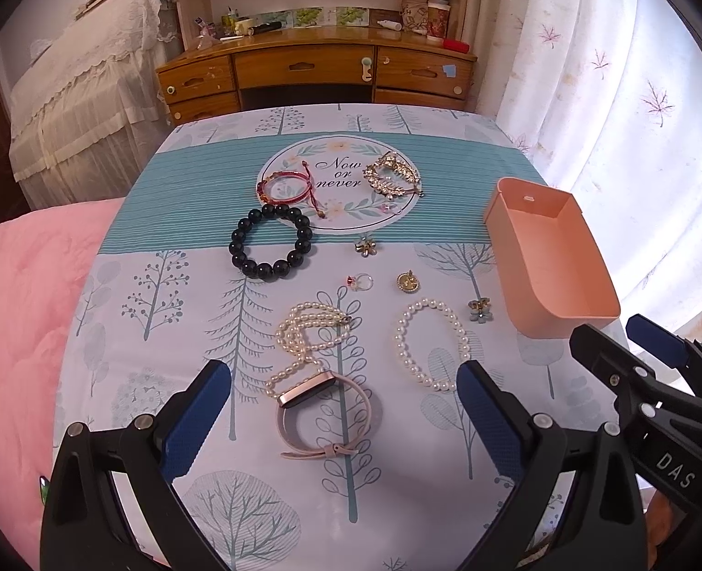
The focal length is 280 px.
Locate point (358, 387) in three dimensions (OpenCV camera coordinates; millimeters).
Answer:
(6, 75, 196)

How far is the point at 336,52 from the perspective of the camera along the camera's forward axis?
0.69 metres

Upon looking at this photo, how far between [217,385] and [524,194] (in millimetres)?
356

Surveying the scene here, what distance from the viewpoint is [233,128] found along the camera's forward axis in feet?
1.34

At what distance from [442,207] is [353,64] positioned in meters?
0.78

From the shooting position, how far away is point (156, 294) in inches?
9.32

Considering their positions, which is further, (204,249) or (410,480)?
(204,249)

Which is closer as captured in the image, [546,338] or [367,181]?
[546,338]

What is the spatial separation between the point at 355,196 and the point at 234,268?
15.5 centimetres

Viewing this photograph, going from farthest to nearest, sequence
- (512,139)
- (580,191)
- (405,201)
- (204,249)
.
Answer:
(512,139) → (580,191) → (405,201) → (204,249)

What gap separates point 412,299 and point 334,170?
0.20 metres

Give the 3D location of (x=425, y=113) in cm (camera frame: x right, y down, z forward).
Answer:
(14.3, -32.4, 45.0)

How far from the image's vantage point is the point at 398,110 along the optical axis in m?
0.45

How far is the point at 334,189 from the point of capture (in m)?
0.32

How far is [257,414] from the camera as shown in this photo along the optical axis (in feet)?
0.61

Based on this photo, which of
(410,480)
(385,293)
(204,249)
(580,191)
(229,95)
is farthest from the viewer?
(229,95)

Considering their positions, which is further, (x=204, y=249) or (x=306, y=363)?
(x=204, y=249)

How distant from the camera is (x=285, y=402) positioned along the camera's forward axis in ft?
0.57

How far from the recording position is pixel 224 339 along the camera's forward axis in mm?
217

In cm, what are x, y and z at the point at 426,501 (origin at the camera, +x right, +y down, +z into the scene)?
(5.6, 15.7, 15.4)

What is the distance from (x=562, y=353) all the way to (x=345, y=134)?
0.41m

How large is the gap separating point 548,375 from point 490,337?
0.07 meters

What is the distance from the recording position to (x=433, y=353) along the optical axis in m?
0.22
